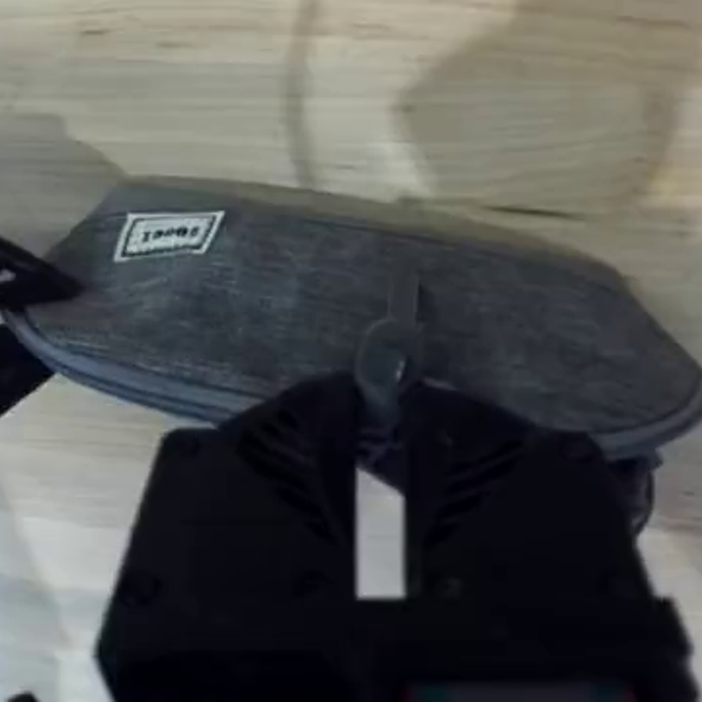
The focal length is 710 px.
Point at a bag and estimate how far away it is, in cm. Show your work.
Position in the image: (525, 320)
Edges: (86, 287), (687, 351)
Span in the image = √((687 - 86)² + (351 - 287)²) = 604 px
Real span ≈ 20.0 cm
Distance from the camera = focal length × real span / span in the image = 710 × 20.0 / 604 = 23.5 cm
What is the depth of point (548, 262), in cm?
24.7
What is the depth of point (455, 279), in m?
0.229
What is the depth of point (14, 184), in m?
0.294
